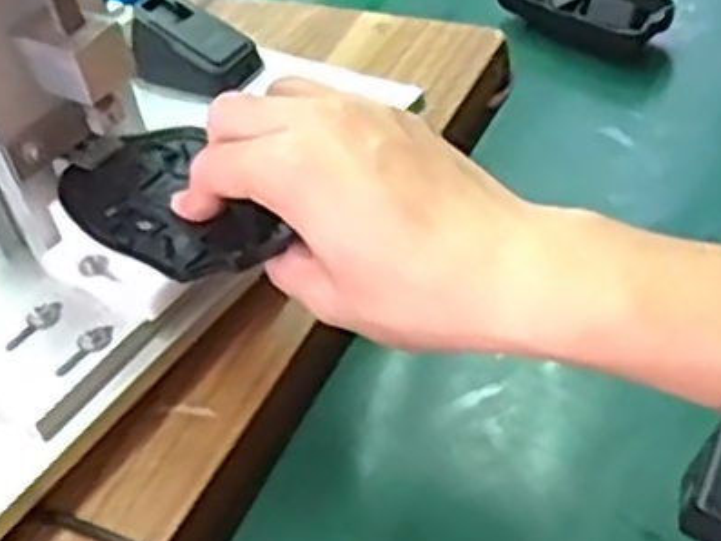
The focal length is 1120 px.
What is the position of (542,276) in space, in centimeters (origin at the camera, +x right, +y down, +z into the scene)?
(5.8, 0.2, 35.5)

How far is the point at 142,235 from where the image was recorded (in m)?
0.450

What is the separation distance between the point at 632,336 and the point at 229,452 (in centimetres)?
17.9

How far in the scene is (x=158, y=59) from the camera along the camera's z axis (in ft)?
1.962

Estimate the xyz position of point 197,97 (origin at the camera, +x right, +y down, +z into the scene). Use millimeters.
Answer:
(-87, -92, 601)

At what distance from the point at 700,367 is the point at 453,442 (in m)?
0.157

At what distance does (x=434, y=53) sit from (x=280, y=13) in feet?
0.397

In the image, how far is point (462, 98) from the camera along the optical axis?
620 millimetres

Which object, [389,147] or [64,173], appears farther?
[64,173]

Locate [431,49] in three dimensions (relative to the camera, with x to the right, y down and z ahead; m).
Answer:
(0.041, -0.127, 0.639)

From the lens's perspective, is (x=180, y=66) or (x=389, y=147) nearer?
(x=389, y=147)

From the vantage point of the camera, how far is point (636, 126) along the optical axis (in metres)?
0.607

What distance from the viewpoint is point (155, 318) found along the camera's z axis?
46.2 centimetres

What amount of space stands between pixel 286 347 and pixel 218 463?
0.190ft

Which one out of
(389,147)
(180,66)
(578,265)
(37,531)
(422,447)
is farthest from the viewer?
(180,66)

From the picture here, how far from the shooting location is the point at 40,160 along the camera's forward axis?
1.537ft

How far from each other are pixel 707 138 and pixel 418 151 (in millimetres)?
251

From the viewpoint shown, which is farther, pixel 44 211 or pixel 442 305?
pixel 44 211

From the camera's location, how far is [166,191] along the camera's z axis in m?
0.470

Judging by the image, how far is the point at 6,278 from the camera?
51.2cm

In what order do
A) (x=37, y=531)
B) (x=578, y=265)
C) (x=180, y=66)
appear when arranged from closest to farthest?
(x=578, y=265)
(x=37, y=531)
(x=180, y=66)

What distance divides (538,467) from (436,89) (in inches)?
9.47

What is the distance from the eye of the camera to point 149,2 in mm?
603
